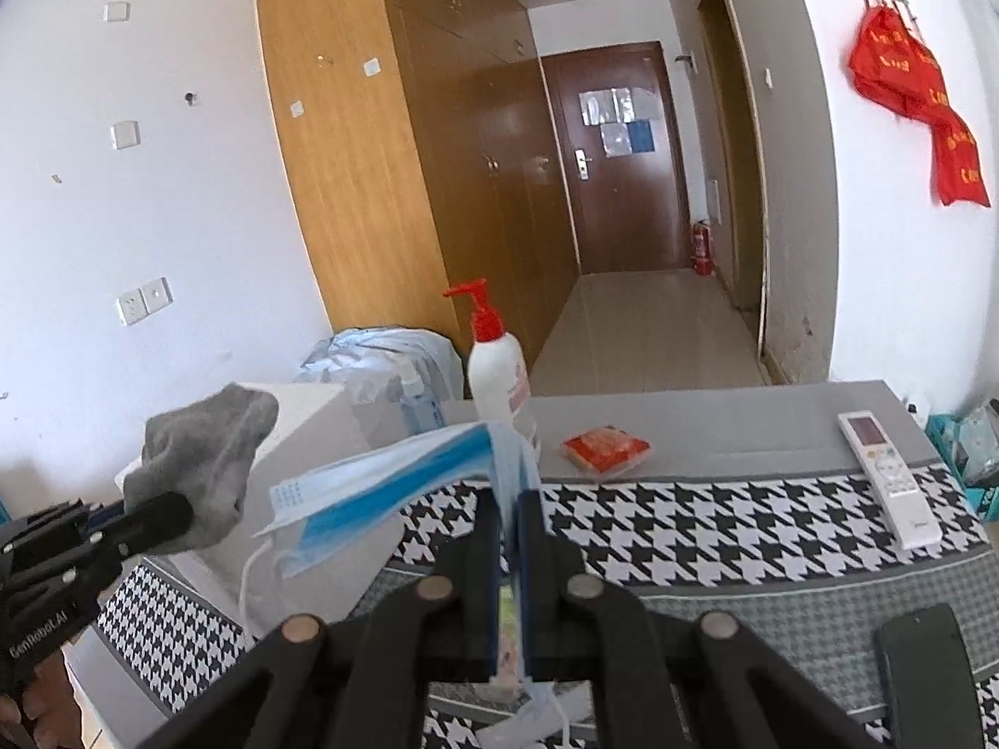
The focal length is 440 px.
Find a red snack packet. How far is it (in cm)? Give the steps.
Location: (603, 452)
Edge pixels: (570, 460), (642, 439)
Apparent size = √((642 − 570)² + (460 − 439)²) = 75 px
Actual size ≈ 7.5 cm
Distance = focal length × actual size / apparent size = 440 × 7.5 / 75 = 44.0 cm
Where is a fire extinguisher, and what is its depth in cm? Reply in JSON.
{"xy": [701, 237], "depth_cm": 320.4}
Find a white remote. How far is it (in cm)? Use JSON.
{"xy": [859, 436], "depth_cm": 33.1}
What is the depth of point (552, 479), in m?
0.43
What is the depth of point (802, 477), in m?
0.34
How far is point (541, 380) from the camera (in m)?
2.25
